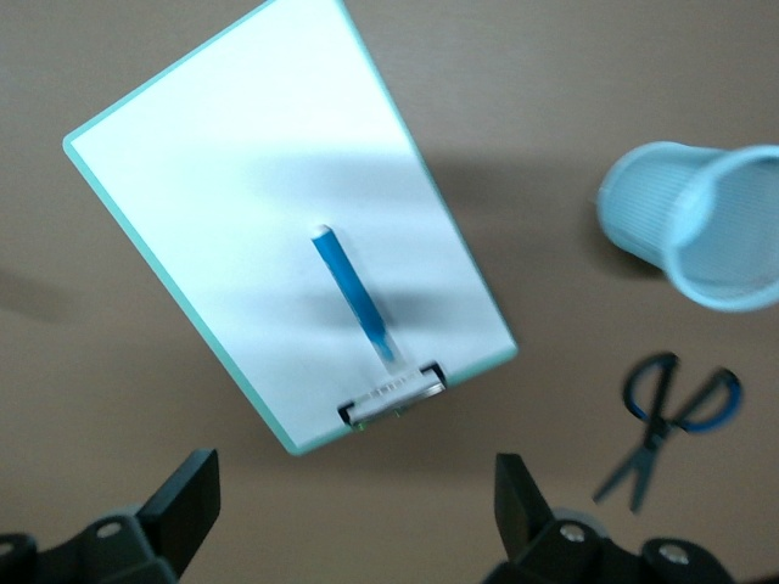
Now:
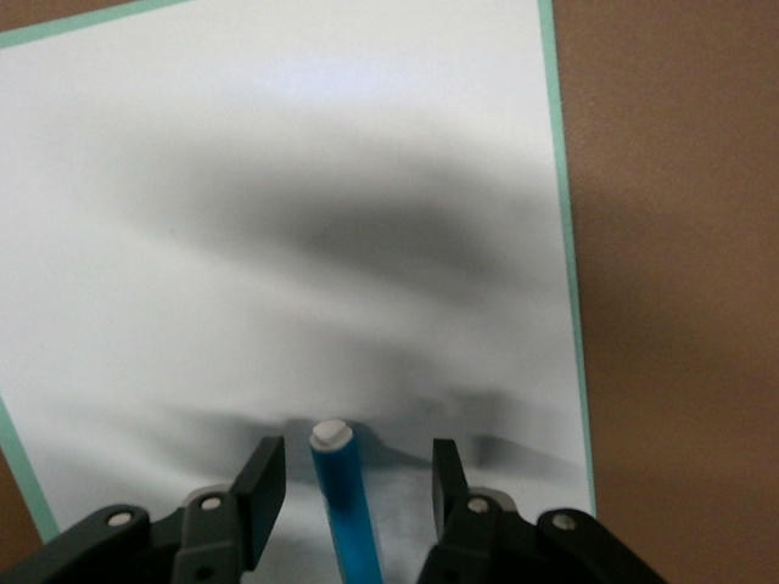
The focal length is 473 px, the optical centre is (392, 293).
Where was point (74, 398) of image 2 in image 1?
[199, 260]
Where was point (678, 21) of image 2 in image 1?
out of view
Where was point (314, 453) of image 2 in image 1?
[313, 240]
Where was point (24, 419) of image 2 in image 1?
[180, 279]
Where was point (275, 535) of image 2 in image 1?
[314, 300]
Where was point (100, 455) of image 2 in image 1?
[220, 286]
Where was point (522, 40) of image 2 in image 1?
[336, 22]
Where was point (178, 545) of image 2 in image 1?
on the gripper
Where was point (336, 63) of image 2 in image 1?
[262, 60]
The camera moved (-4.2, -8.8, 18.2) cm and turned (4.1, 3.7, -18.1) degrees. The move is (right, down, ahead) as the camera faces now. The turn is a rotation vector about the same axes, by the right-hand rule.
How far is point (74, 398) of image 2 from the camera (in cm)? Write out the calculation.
Same point in image 1: (199, 260)
Lens distortion: small
Without the rotation = (199, 260) rotated by (-4.1, -3.7, 18.1) degrees = (179, 229)
Disparity in y = 229 − 398 = -169 px
Pixels from centre = 229 − 293 = -64 px
Depth = (focal length × move down − pixels from centre × move ahead) / disparity = (473 × (-8.8) − (-64) × 18.2) / (-169) = (-4162.4 − (-1164.8)) / (-169) = -2997.6 / (-169) = 17.7 cm
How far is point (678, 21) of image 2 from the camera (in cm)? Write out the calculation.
Same point in image 1: out of view, so can't triangulate
Depth by eye ≈ 13.6 cm
